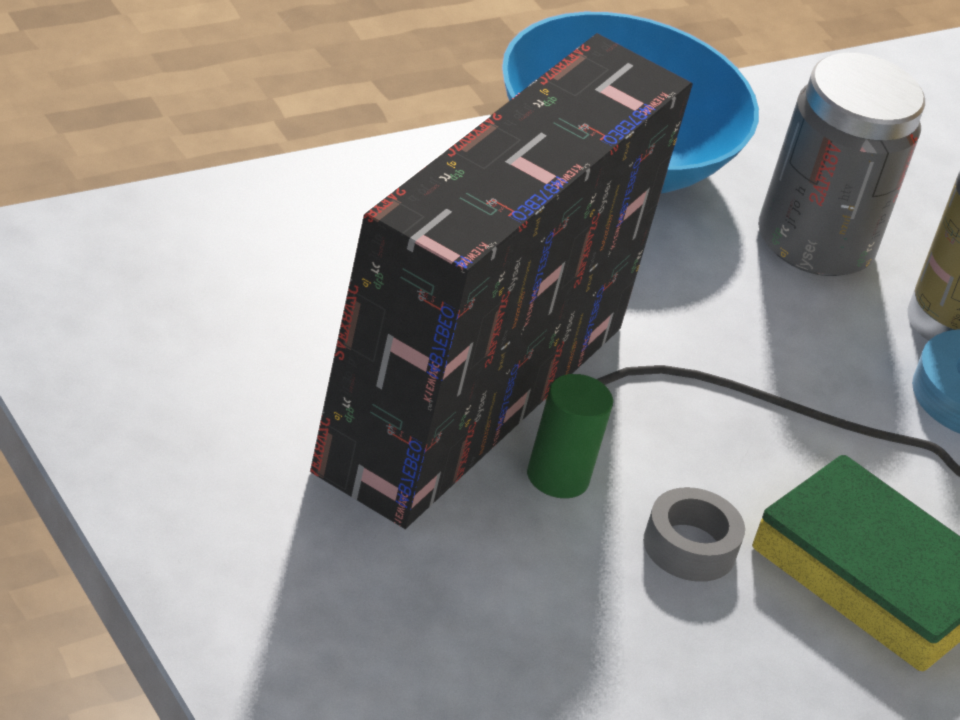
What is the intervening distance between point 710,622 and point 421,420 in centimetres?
17.9

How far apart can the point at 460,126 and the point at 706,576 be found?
37.8cm

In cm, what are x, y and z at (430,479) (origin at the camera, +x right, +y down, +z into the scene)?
(-2.5, 6.0, 140.7)

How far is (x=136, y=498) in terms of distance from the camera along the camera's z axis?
1.39m

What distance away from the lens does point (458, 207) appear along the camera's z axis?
4.393 feet

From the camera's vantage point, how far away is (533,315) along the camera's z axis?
1419 millimetres

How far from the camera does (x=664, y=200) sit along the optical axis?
65.50 inches

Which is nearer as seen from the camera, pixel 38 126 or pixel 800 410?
pixel 800 410

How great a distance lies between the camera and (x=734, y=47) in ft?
11.39

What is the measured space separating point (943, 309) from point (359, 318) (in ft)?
1.30

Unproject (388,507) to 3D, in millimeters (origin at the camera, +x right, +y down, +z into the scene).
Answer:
(-46, 74, 1411)

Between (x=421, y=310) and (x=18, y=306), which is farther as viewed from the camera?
(x=18, y=306)

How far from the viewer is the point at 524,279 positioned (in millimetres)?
1379

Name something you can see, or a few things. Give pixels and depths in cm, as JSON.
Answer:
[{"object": "jar", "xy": [842, 164], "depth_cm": 158.0}, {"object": "sponge", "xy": [870, 558], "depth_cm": 142.2}]

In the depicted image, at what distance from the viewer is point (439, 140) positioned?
1.67 metres

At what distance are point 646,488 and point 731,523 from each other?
57 mm

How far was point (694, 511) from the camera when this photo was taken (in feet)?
4.75

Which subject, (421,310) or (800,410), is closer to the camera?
(421,310)
